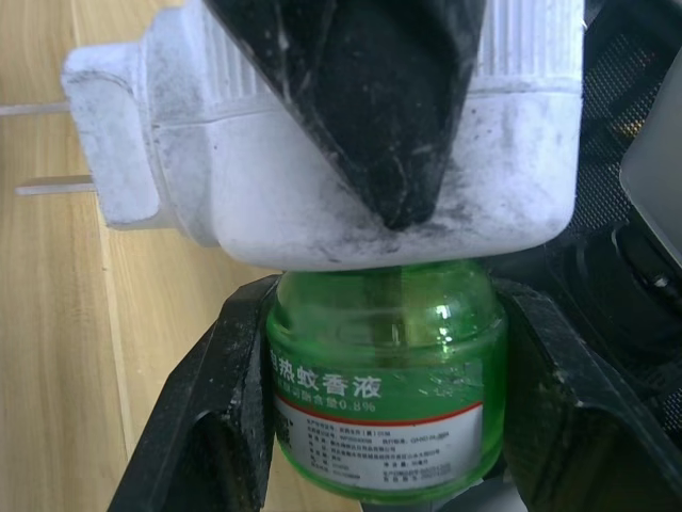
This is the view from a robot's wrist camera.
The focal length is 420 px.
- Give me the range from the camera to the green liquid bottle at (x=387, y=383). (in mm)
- 62 mm.
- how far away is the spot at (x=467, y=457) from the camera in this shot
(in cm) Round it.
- 7 cm.
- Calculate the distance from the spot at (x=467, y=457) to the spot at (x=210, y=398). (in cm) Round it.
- 4 cm.
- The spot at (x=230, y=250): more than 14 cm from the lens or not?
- No.
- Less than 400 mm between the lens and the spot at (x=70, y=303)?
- Yes.
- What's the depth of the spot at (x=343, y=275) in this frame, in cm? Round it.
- 6 cm.
